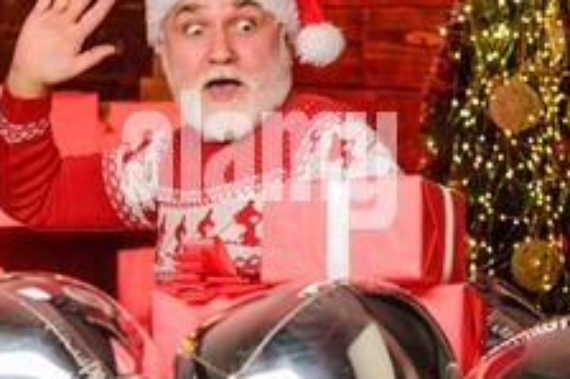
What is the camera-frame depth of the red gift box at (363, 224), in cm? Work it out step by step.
Opposite edges: (263, 231), (464, 231)
Physical size parallel to the image plane ≈ 21.0 cm
Size in the image = 464 − 263 = 201 px
Focal length ≈ 1980 px
Distance from the camera = focal length × physical size / size in the image = 1980 × 21.0 / 201 = 206.9 cm
